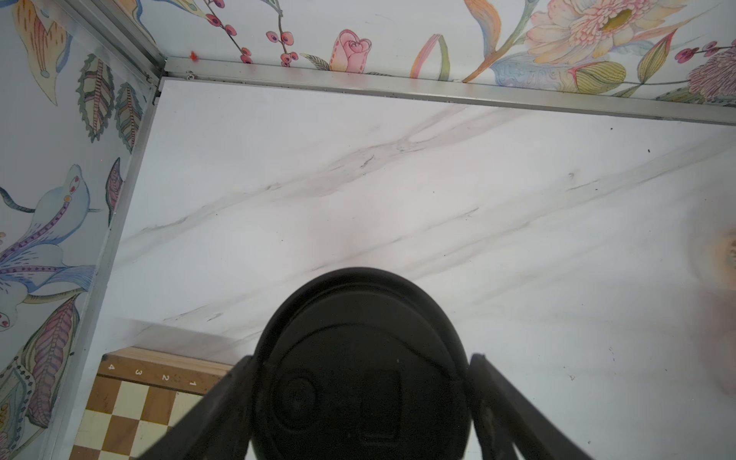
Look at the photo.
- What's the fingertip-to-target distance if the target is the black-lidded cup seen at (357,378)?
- I estimate 0.7 centimetres.
